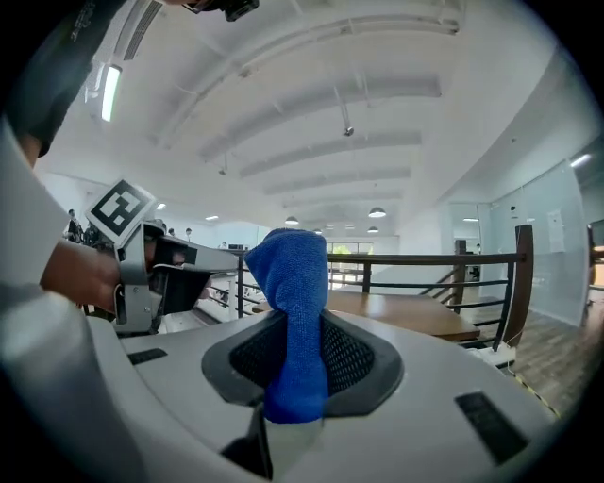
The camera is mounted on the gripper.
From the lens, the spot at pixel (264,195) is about 5.95 m away.
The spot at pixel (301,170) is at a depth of 4.36 m.
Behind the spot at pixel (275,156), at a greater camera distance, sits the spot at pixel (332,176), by 0.94 m.
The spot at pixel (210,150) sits 3.07 m from the camera.
